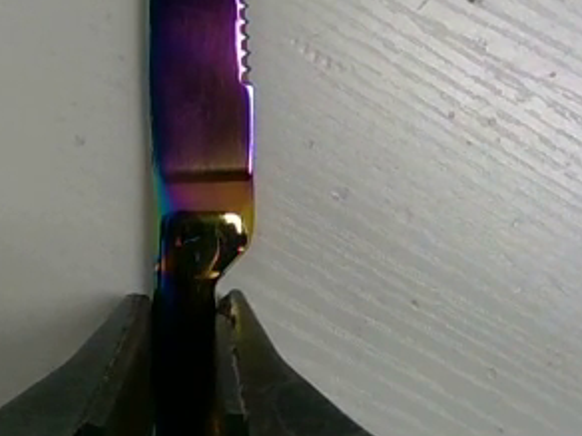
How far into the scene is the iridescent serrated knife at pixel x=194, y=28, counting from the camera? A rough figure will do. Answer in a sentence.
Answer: Seen from the camera, the iridescent serrated knife at pixel x=194, y=28 lies at a depth of 138 millimetres.
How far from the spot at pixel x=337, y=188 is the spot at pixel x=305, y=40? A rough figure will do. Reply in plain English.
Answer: Straight-line distance, the spot at pixel x=305, y=40 to the spot at pixel x=337, y=188: 28 millimetres.
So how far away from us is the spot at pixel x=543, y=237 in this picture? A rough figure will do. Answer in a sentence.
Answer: Measured from the camera, the spot at pixel x=543, y=237 is 157 millimetres away.
